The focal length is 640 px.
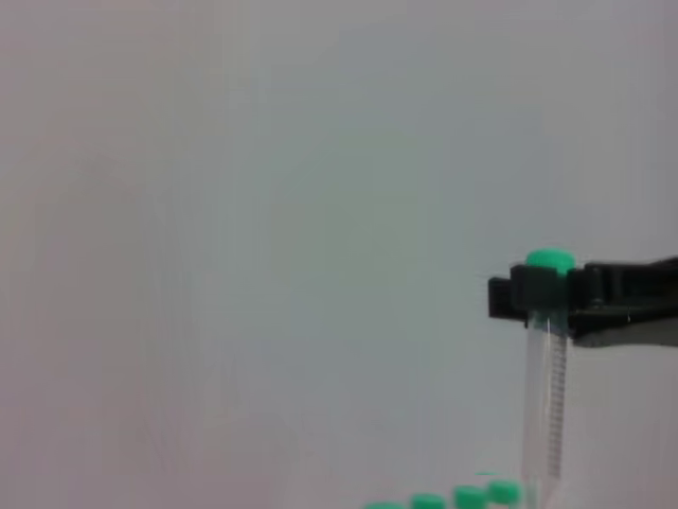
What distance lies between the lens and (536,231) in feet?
1.495

